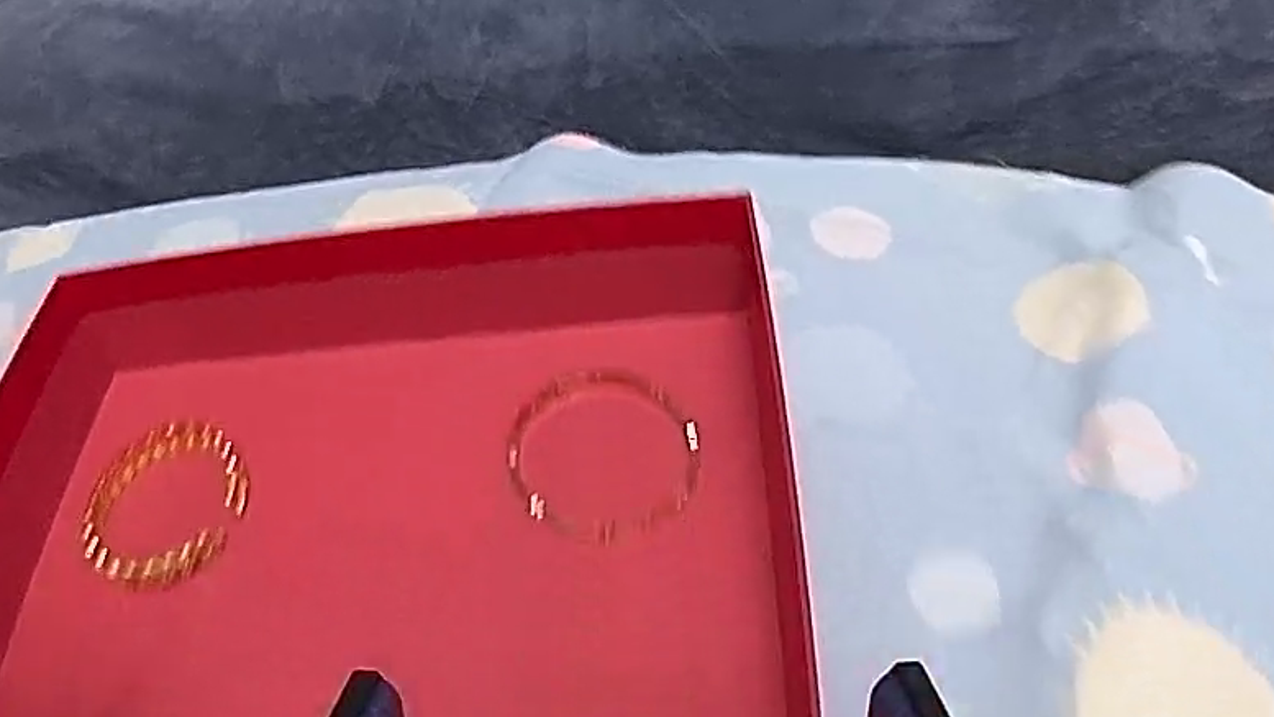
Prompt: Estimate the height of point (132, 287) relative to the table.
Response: Its height is 4.0 cm.

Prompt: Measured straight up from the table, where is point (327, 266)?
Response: Its height is 3.7 cm.

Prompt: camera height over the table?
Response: It's 22.4 cm up.

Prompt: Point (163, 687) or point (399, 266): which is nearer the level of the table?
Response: Point (163, 687) is lower.

